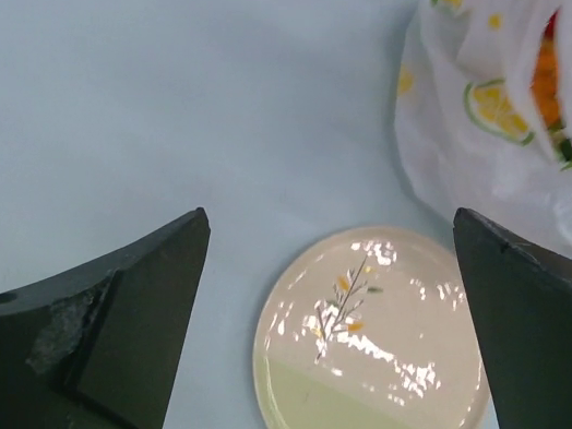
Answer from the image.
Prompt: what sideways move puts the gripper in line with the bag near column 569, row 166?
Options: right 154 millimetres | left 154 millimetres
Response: right 154 millimetres

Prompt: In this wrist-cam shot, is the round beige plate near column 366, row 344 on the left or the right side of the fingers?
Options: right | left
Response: right

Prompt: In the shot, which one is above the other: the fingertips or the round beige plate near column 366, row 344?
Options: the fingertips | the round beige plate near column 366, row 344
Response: the fingertips

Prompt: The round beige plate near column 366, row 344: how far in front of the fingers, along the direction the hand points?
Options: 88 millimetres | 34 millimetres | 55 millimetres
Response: 34 millimetres

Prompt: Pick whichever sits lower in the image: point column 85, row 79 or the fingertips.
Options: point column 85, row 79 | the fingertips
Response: the fingertips

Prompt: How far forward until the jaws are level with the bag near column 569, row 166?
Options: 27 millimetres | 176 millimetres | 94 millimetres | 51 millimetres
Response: 94 millimetres

